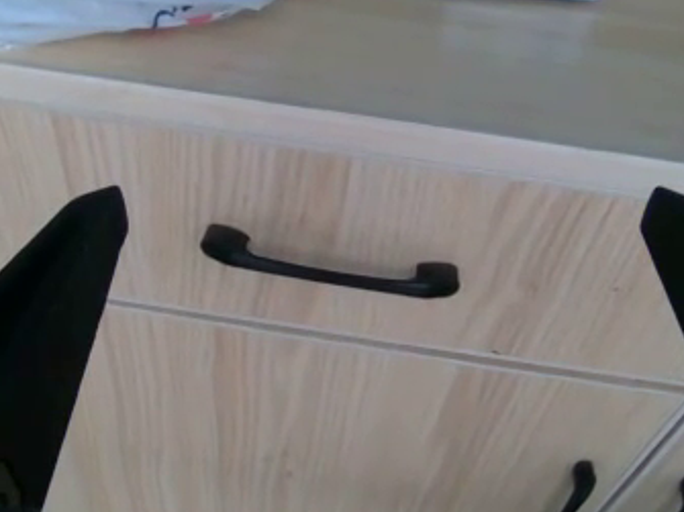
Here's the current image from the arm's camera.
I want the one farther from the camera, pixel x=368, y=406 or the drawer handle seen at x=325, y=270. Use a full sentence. Of the two, pixel x=368, y=406 and the drawer handle seen at x=325, y=270, the farther is pixel x=368, y=406.
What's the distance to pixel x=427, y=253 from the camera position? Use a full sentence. In this image, the depth of pixel x=427, y=253 is roughly 30.0 cm.
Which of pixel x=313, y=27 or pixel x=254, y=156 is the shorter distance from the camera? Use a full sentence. Looking at pixel x=313, y=27 and pixel x=254, y=156, the camera sits closer to pixel x=254, y=156.
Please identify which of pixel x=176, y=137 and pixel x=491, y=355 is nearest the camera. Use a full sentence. Weighing pixel x=176, y=137 against pixel x=491, y=355 for camera distance, the nearer is pixel x=176, y=137.
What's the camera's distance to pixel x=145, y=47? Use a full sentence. Relative to the camera, pixel x=145, y=47 sits at a depth of 29.7 cm.
